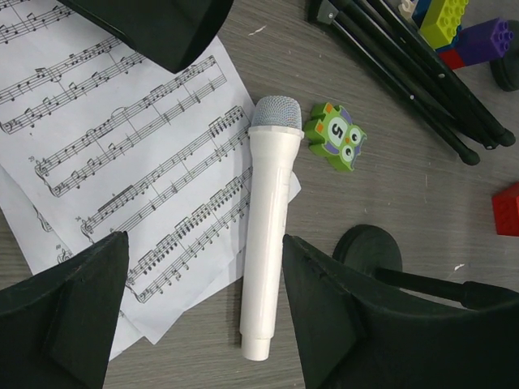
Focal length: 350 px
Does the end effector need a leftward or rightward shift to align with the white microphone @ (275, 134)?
Right
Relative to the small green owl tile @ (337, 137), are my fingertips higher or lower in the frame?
Lower
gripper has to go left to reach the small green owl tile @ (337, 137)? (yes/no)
No
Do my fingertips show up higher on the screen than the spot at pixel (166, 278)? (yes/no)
Yes
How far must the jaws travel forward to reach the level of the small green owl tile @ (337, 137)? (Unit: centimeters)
19.7 cm
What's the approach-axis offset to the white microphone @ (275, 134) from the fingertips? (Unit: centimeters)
14.6 cm
